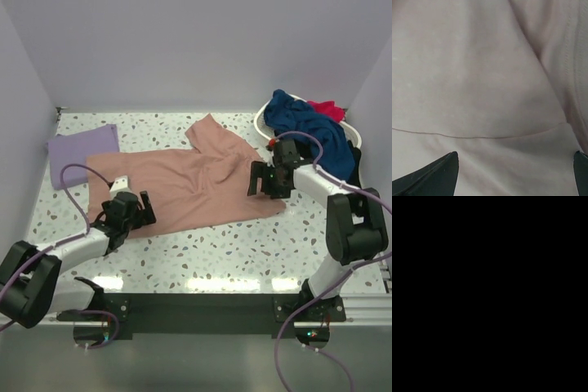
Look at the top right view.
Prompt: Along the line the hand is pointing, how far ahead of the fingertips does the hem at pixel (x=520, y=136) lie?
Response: 1.0 in.

